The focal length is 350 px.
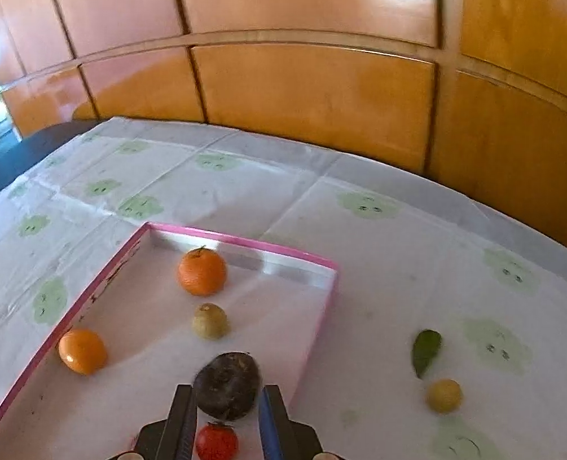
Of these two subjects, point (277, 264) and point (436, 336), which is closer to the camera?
point (436, 336)

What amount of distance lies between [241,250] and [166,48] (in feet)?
1.472

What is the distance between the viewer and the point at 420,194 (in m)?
0.387

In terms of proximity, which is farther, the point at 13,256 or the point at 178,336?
the point at 13,256

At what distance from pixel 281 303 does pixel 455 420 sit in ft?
0.536

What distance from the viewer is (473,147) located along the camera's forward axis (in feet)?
1.234

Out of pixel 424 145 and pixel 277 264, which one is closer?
pixel 277 264

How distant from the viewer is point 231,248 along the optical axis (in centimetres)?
29.8

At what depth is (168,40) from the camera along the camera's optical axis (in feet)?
1.716

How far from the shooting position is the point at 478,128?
14.07 inches

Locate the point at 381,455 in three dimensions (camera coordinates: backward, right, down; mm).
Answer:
(-182, 69, 139)

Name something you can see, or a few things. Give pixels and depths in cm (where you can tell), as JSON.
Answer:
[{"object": "yellowish fruit", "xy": [444, 396], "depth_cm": 19.8}, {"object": "pink-rimmed tray", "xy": [321, 302]}, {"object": "dark round fruit", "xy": [227, 384], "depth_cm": 19.4}, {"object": "tomato", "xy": [216, 443], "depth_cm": 16.7}, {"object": "green leaf", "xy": [426, 350], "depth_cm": 23.1}]

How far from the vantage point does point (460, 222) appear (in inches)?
13.81

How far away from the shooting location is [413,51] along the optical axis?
35.1cm

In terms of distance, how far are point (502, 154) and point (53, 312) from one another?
0.527m

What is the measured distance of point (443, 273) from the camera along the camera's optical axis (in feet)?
0.979

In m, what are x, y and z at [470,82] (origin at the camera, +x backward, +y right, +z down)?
(-0.332, 0.218, -0.178)

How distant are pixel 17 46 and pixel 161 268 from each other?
102.3 centimetres
